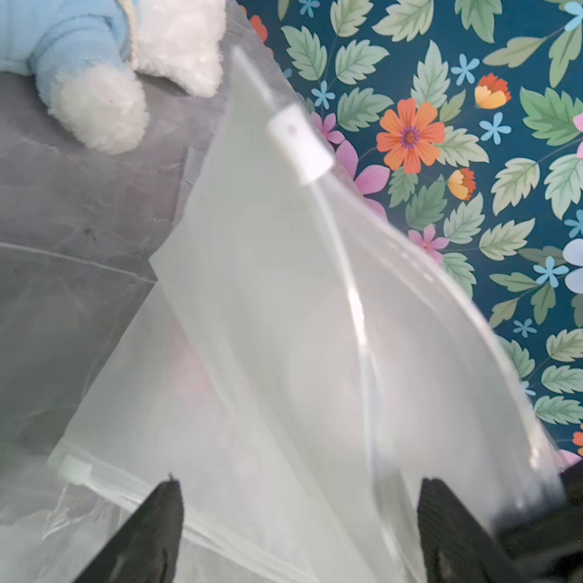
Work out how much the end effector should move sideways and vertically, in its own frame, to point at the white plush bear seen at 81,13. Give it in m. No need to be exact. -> left 0.12 meters; up 0.12 meters
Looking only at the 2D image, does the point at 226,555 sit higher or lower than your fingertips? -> lower
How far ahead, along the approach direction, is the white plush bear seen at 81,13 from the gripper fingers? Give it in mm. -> 183 millimeters
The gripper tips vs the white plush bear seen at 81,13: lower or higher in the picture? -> lower
